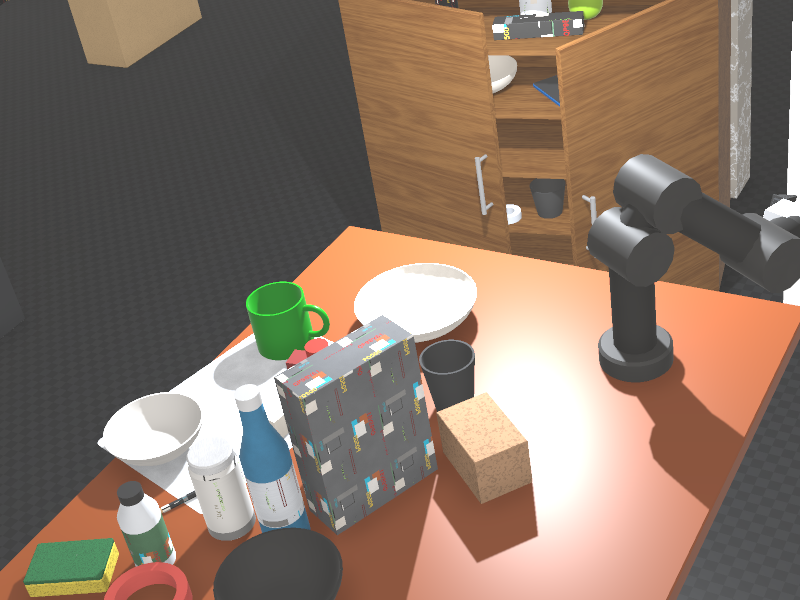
Can you measure the bowl at (154, 428) to the bottle at (268, 466)?
(1) 0.4 feet (2) 0.7 feet (3) 1.2 feet
Answer: 3
What distance separates the bowl at (154, 428) from the camera?
(1) 9.4 feet (2) 5.7 feet
Answer: 2
In this image, is the bottle at (268, 466) over 2 feet away from the camera?
(1) Yes (2) No
Answer: 1
From where the camera stands, is the box at (358, 422) or the spot at pixel (283, 434) closer?
(1) the spot at pixel (283, 434) (2) the box at (358, 422)
Answer: 2
the spot at pixel (119, 261) or the spot at pixel (358, 507) nearer to camera
(1) the spot at pixel (119, 261) (2) the spot at pixel (358, 507)
Answer: 2
Next, the distance between the jar at (220, 488) and the box at (358, 422).
(1) 1.0 feet (2) 0.4 feet (3) 0.6 feet
Answer: 3
which one closer to camera, the spot at pixel (579, 152) or the jar at (220, 488)?
(1) the jar at (220, 488) (2) the spot at pixel (579, 152)
Answer: 1
